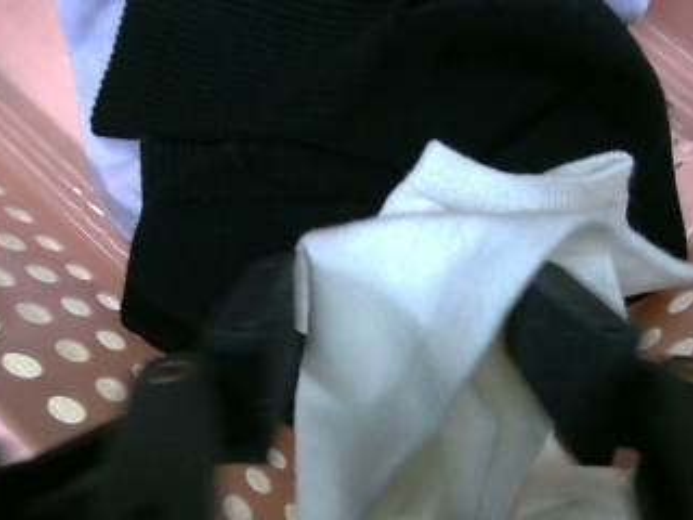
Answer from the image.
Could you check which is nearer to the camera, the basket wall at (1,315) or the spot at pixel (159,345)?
basket wall at (1,315)
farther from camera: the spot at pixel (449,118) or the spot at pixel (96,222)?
spot at pixel (96,222)
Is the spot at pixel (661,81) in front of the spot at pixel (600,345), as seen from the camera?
No.
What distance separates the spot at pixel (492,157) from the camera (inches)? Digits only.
5.9
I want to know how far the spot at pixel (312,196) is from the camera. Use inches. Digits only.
5.7
